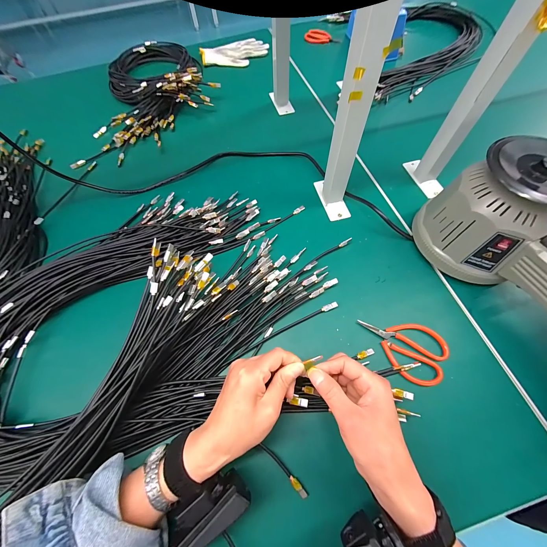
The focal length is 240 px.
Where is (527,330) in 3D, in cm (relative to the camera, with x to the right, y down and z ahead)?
(34.9, 7.8, 32.7)

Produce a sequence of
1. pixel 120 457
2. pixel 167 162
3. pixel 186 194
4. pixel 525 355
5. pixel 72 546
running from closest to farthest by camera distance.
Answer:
pixel 72 546 < pixel 120 457 < pixel 525 355 < pixel 186 194 < pixel 167 162

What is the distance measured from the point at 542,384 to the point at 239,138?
27.38 inches

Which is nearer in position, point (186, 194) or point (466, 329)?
point (466, 329)

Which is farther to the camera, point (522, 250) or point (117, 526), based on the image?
point (522, 250)

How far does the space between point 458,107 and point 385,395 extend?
0.416 metres

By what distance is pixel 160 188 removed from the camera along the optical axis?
0.482 meters

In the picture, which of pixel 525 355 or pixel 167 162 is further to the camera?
pixel 167 162

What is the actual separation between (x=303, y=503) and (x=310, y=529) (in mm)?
21

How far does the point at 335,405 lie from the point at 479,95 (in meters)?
0.437

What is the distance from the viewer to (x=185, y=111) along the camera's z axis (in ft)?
1.976

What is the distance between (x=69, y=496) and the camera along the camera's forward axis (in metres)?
0.225

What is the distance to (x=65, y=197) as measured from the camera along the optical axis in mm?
489

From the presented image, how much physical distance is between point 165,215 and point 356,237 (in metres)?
0.351

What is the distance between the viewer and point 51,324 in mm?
366

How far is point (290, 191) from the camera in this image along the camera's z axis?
0.464 m

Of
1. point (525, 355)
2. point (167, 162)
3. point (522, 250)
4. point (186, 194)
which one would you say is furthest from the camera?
point (167, 162)

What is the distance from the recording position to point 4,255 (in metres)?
0.404

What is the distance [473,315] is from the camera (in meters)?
0.340

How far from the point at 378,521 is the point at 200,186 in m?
0.535

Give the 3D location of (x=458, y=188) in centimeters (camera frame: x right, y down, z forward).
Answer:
(24.5, -11.3, 31.6)

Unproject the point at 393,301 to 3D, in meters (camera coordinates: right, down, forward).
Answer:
(0.183, 0.043, 0.363)

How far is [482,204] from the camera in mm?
290
